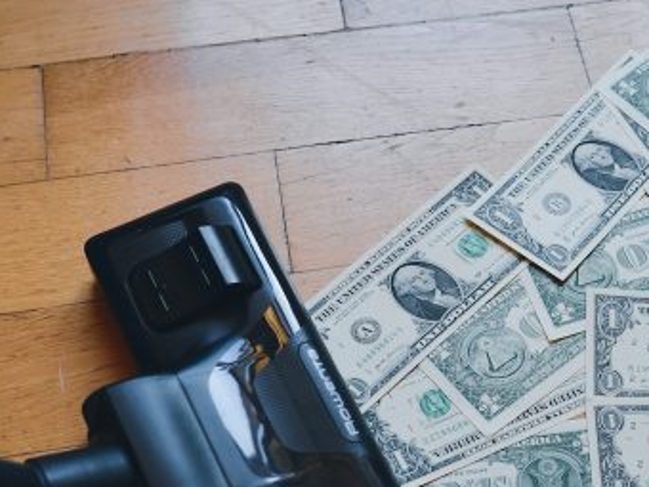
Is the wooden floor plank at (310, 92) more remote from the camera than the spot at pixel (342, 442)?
yes
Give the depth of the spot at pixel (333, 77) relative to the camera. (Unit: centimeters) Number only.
123.2
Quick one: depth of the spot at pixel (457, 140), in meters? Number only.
1.222
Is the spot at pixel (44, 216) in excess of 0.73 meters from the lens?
yes
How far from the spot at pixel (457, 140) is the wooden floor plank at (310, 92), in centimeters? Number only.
9.0
